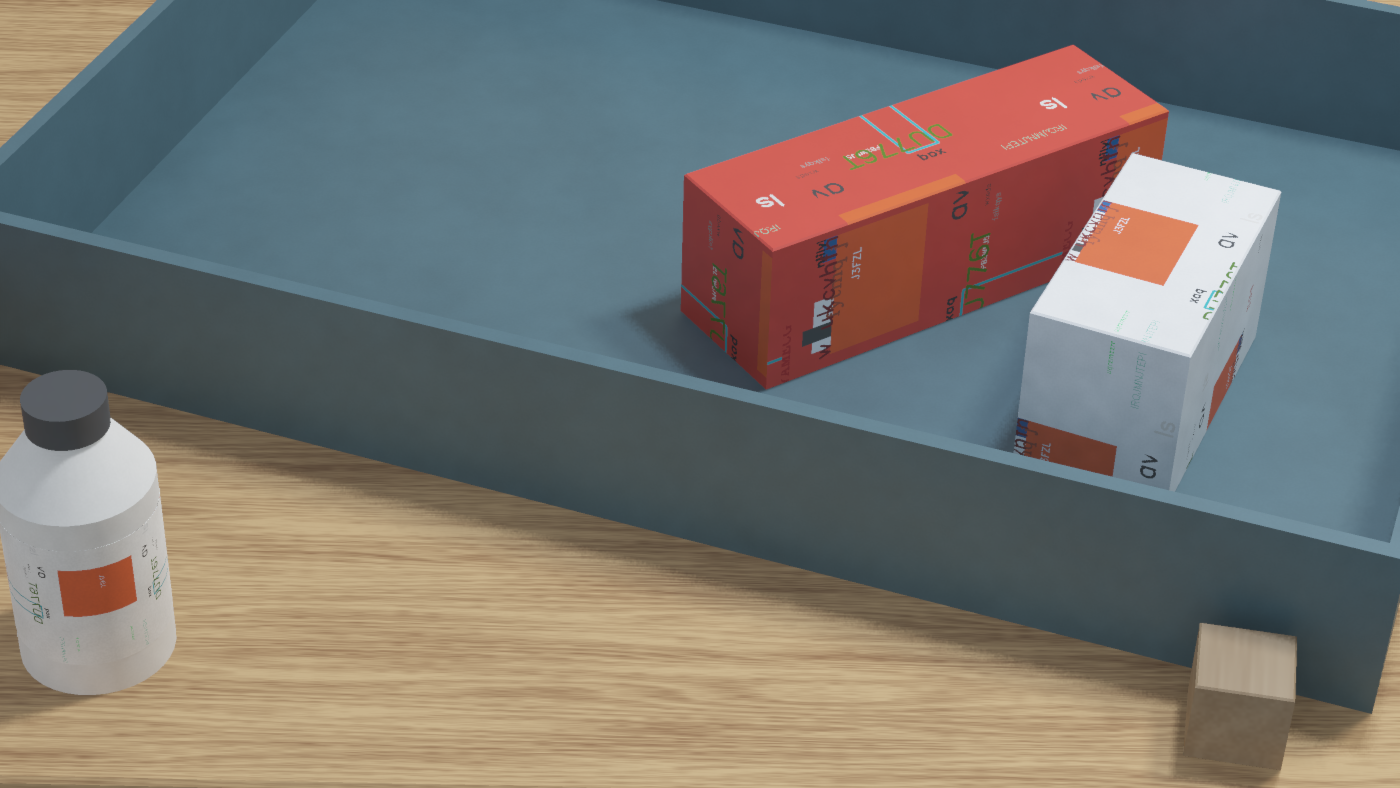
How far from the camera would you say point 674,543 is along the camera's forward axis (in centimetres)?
111.1

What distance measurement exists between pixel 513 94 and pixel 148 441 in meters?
0.304

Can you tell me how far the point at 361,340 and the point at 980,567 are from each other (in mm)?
259

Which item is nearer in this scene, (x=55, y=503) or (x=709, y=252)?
(x=55, y=503)

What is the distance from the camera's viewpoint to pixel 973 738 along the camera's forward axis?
1028mm

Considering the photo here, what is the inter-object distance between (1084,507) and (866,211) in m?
0.191

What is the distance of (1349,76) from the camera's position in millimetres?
1336

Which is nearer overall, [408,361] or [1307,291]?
[408,361]

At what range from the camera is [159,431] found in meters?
1.160

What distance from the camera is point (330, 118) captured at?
4.428 feet

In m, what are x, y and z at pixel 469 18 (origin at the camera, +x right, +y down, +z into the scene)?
(-0.117, -0.191, 1.429)

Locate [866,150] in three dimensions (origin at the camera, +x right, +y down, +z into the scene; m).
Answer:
(0.071, -0.104, 1.204)

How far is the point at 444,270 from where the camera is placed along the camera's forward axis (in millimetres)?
1251

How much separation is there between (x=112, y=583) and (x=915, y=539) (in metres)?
0.300

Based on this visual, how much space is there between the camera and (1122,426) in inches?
43.95

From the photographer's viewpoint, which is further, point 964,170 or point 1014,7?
point 1014,7

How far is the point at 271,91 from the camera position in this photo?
4.488ft
